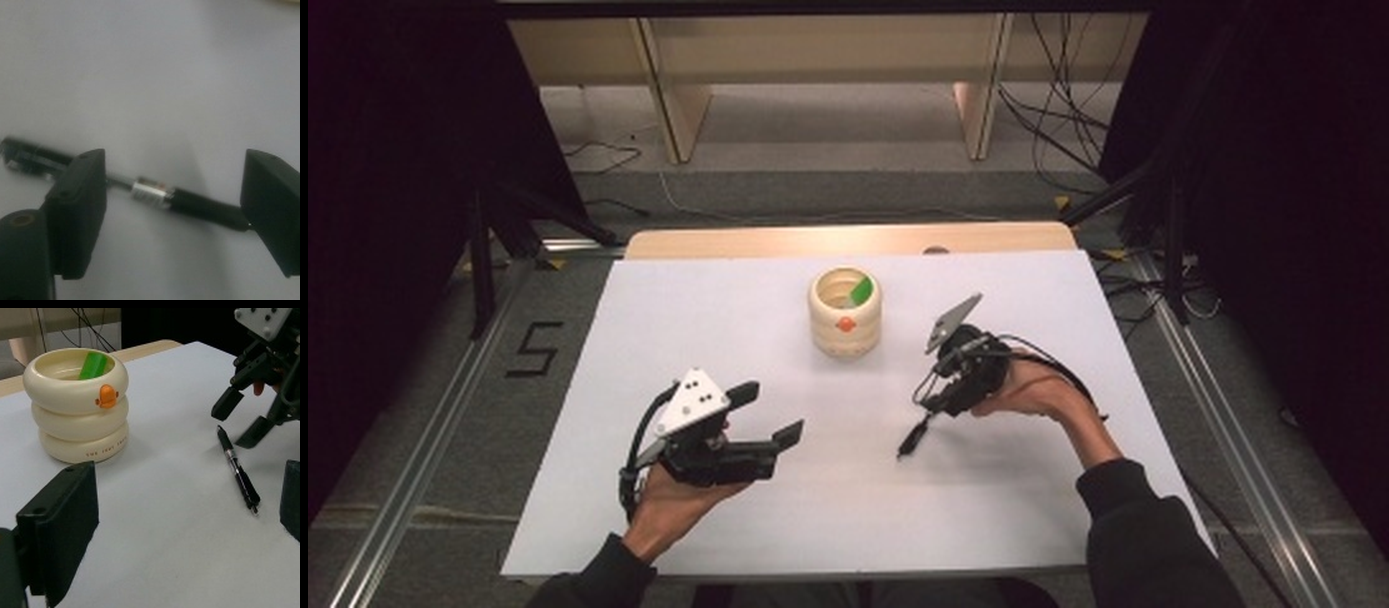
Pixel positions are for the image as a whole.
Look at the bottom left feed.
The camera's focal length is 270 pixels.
Q: So which is further, the pen located at (239, 472) or the holder located at (78, 402)? Use a full sentence.
A: Of the pen located at (239, 472) and the holder located at (78, 402), the one with the larger depth is the pen.
Q: How much more remote from the camera is the spot at (272, 332) than the spot at (296, 517)? (in inches) Use a full sentence.
A: The camera's distance to the spot at (272, 332) is greater than its distance to the spot at (296, 517) by 5.5 inches.
Q: At what distance from the camera does the spot at (65, 391) appear? (in inches) Use a full sentence.
A: The spot at (65, 391) has a depth from the camera of 9.7 inches.
Q: Which has the lower depth value, the spot at (299, 428) or the spot at (13, 545)? Use a full sentence.
A: The spot at (299, 428) and the spot at (13, 545) differ in depth, and the closer of them is the spot at (13, 545).
Q: Please tell me the depth of the spot at (111, 333) as seen from the camera. (in inches) Tell me briefly.
A: The camera depth at the spot at (111, 333) is 73.8 inches.
Q: Range to the spot at (294, 325)? (in inches) Use a full sentence.
A: The camera sees the spot at (294, 325) at a depth of 8.7 inches.
Q: need distance the spot at (272, 332) to the pen located at (239, 472)
(in inches) Use a full sentence.
A: The distance from the spot at (272, 332) to the pen located at (239, 472) is 5.7 inches.
